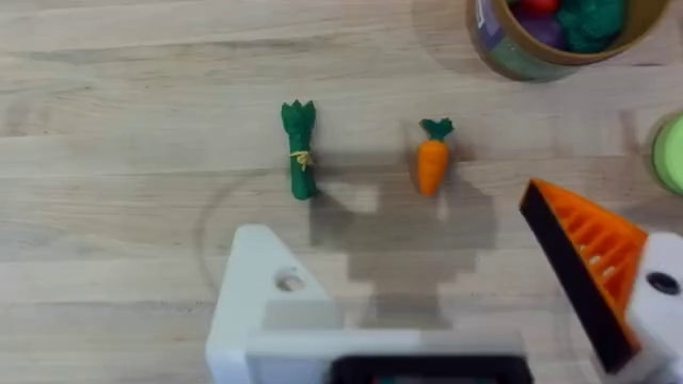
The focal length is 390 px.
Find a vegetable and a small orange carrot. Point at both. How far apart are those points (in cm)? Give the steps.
Vegetable: at (297, 113), depth: about 39.5 cm
Small orange carrot: at (432, 150), depth: about 38.0 cm
Difference across the image: about 14.0 cm
Depth difference = 39.5 - 38.0 = 1.5 cm
Straight-line distance = sqrt(difference across the image^2 + depth difference^2) = sqrt(14.0^2 + 1.5^2) = 14.1 cm
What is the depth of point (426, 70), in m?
0.417
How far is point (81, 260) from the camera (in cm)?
41.4
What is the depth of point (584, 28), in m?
0.347
